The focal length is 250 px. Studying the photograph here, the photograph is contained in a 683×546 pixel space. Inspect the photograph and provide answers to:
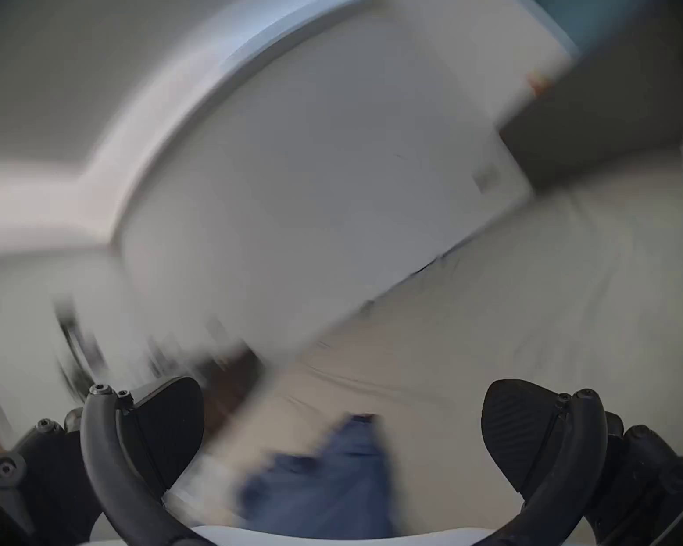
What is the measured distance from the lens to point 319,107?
1.387 metres

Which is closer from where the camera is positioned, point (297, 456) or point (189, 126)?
point (297, 456)

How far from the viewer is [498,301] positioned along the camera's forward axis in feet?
1.809

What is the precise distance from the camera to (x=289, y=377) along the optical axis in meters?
1.308

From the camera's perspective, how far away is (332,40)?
1268 mm

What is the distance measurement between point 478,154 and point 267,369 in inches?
82.57

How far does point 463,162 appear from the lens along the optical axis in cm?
129.5

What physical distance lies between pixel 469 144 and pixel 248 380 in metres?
2.086

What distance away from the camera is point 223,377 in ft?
4.563

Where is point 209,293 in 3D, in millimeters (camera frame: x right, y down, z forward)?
(-1027, 171, 1775)

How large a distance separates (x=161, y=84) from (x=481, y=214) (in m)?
2.829

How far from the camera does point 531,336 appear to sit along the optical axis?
36.6 cm

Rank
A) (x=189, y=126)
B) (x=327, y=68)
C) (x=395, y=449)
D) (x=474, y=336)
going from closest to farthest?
1. (x=395, y=449)
2. (x=474, y=336)
3. (x=327, y=68)
4. (x=189, y=126)

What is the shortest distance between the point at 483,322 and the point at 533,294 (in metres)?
0.139

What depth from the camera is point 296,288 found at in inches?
63.99

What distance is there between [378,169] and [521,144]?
0.894 meters

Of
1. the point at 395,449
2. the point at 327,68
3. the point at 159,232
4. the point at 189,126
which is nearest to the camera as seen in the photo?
the point at 395,449

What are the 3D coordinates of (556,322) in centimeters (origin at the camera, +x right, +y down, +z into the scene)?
(38.6, 9.6, 33.7)

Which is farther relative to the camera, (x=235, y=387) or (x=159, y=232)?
(x=159, y=232)

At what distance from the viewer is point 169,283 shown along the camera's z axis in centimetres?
185.1

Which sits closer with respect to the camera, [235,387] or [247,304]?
[235,387]

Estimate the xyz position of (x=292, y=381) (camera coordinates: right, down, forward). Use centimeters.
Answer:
(-25.5, 56.6, 121.3)

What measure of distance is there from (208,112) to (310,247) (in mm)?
1403
